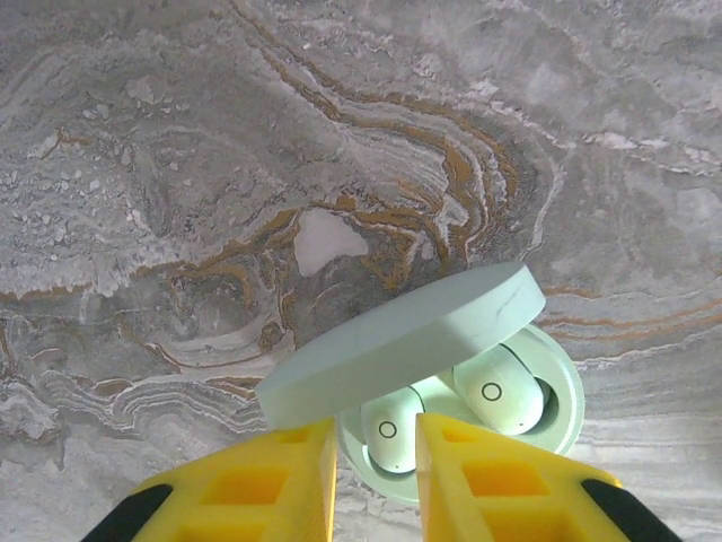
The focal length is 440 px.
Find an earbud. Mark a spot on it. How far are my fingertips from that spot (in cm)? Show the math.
Where the fingertips would meet: at (372, 438), depth ~ 9.3 cm
Earbud: at (494, 384), depth ~ 9.4 cm
Ahead = object depth - fingertip depth = 9.4 - 9.3 = 0.1 cm
Right of the fingertips ~ 2.6 cm
Down from the fingertips ~ -1.1 cm
Straight-line distance = sqrt(ahead**2 + right**2 + down**2) = sqrt(0.1**2 + 2.6**2 + (-1.1)**2) = 2.8 cm
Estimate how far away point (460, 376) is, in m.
0.097
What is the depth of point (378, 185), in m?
0.120
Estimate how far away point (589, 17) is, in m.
0.102
